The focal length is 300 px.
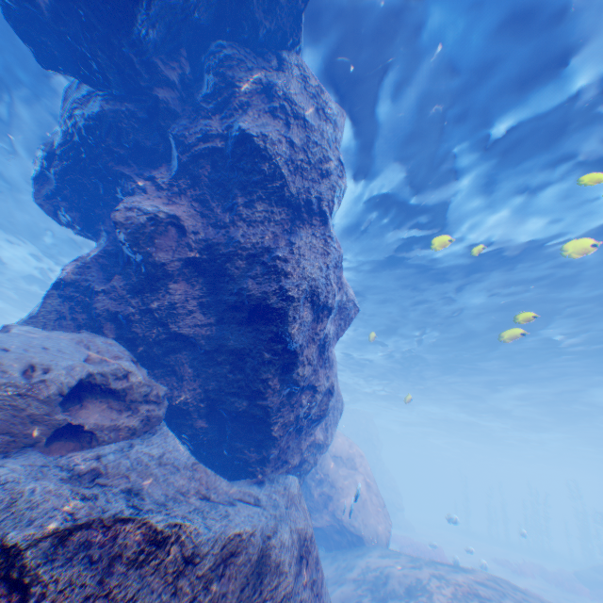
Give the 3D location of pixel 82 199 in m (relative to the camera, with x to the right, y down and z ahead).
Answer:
(-5.15, -2.41, 7.09)

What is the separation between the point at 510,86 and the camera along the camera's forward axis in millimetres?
7195

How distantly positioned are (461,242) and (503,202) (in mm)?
2171

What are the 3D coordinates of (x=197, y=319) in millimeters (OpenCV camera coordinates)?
(-2235, 394, 6473)

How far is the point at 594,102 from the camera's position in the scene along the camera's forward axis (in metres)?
7.17

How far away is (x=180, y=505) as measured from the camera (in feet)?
12.8

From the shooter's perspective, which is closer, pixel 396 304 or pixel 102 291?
pixel 102 291

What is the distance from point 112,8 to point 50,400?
20.7 ft

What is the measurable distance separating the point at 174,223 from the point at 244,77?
3374 mm

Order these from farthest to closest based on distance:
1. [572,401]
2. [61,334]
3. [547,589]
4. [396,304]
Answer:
[572,401] → [547,589] → [396,304] → [61,334]

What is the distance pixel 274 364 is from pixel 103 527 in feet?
12.4

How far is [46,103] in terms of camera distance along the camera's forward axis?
9.83 metres

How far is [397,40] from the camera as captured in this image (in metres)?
6.83

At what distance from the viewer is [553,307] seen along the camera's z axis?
47.3 ft

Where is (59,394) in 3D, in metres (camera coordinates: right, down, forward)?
(-3.57, 1.37, 4.46)

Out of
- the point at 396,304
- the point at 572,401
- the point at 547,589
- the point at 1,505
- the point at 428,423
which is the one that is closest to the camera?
the point at 1,505

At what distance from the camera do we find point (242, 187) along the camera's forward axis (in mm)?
6438

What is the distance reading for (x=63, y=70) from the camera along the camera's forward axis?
6.09 m

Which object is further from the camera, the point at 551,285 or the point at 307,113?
the point at 551,285

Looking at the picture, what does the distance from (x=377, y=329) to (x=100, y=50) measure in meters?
18.0

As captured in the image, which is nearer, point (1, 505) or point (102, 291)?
point (1, 505)

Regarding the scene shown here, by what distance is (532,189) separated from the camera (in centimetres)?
938

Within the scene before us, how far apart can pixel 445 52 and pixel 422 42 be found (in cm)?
57
